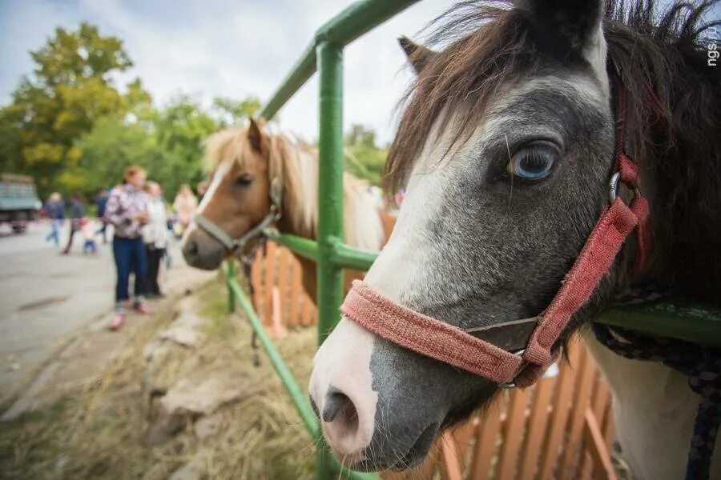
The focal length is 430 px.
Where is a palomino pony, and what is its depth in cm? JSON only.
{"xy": [255, 199], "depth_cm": 168.1}
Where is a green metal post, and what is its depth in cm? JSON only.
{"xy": [328, 186], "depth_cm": 85.3}
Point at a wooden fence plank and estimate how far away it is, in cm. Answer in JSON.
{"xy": [269, 282], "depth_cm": 249.7}
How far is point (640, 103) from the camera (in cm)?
61.5
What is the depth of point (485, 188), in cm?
61.1
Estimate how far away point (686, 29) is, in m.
0.686
